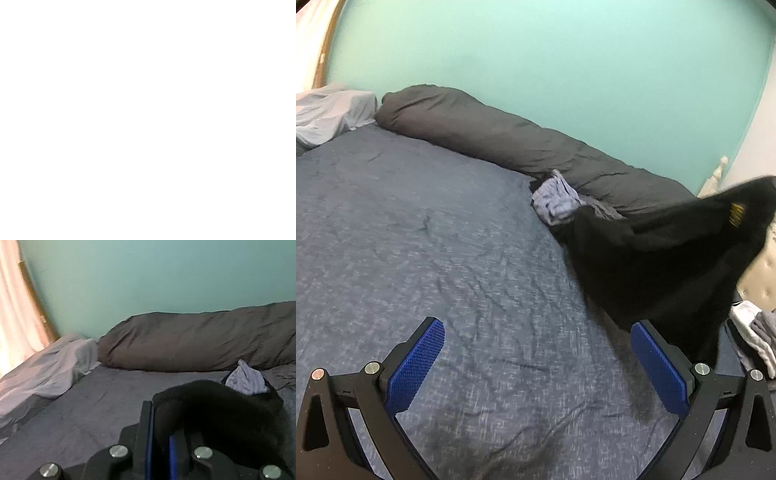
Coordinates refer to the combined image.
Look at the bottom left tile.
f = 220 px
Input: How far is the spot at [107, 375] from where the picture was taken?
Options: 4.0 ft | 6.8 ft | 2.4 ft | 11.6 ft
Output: 4.0 ft
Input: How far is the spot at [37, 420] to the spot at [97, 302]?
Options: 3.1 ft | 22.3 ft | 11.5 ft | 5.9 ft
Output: 3.1 ft
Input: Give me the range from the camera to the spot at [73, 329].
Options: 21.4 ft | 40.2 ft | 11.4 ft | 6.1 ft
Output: 6.1 ft
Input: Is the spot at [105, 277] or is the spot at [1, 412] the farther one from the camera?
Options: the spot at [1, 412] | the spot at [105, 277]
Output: the spot at [105, 277]
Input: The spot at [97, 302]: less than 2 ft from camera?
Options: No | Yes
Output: No
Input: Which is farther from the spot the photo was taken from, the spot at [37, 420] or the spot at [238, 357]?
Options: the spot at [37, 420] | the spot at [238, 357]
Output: the spot at [37, 420]
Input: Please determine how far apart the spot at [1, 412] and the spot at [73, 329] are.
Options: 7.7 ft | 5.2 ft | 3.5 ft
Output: 3.5 ft
